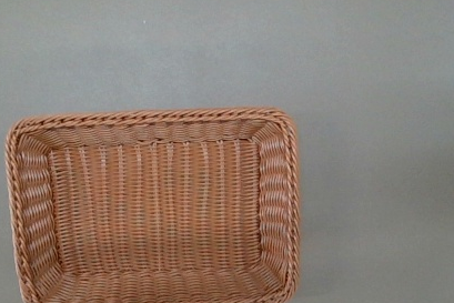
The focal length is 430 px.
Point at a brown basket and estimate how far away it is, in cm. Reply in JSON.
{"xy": [148, 211], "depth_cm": 57.1}
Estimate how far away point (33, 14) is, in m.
0.539
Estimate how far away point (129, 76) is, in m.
0.551
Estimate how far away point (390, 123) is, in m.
0.564
